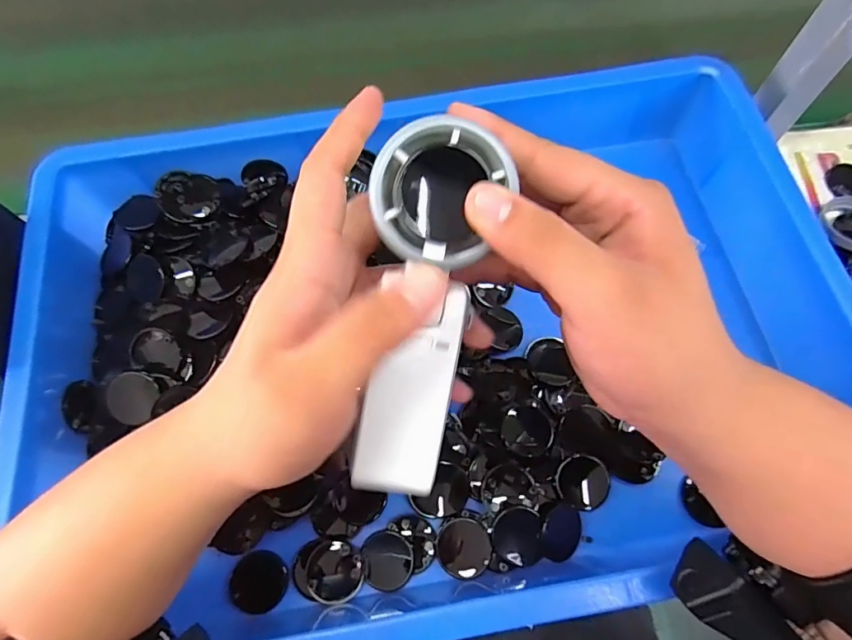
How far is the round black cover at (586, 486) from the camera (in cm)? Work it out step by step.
Endpoints: (583, 454), (583, 511)
Actual size: about 4.0 cm
Size in pixels = 511 - 454 = 57 px
Focal length: about 500 px
Depth = focal length * actual size / size in pixels = 500 * 4.0 / 57 = 35.1 cm
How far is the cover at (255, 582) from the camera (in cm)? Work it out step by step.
Endpoints: (258, 549), (258, 615)
Actual size: about 4.4 cm
Size in pixels = 615 - 549 = 66 px
Depth = focal length * actual size / size in pixels = 500 * 4.4 / 66 = 33.3 cm
